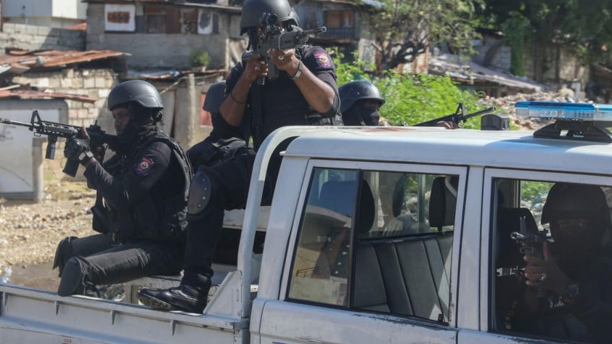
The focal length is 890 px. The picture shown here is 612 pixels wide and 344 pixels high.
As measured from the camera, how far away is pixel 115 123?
488 centimetres

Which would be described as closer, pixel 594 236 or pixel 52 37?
pixel 594 236

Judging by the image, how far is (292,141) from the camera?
3.53 meters

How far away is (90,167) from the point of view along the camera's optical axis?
14.6ft

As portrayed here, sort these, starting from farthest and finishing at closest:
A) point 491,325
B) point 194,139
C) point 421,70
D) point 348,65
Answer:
point 421,70 > point 194,139 > point 348,65 > point 491,325

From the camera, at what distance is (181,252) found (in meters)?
4.51

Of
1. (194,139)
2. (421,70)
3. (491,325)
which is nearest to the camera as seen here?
(491,325)

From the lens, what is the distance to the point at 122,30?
22013 mm

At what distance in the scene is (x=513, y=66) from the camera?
1166 inches

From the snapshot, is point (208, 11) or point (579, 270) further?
point (208, 11)

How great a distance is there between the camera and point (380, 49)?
76.5ft

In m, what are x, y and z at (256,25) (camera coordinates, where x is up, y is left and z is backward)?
(0.71, 0.24, -4.33)

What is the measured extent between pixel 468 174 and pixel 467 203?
102 millimetres

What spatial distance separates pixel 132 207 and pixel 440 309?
1.82 meters

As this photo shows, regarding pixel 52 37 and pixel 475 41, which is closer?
pixel 52 37

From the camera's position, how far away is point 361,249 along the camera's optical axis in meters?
3.42

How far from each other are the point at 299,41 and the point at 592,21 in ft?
87.0

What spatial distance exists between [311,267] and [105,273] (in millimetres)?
1198

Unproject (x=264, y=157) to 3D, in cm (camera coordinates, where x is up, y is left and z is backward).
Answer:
(6, 16, -349)

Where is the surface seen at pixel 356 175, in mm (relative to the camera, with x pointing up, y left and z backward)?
(-15, -191, -3339)

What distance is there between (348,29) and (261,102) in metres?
19.9

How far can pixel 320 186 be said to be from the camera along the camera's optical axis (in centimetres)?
342

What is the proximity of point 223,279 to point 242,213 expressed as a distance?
0.41 meters
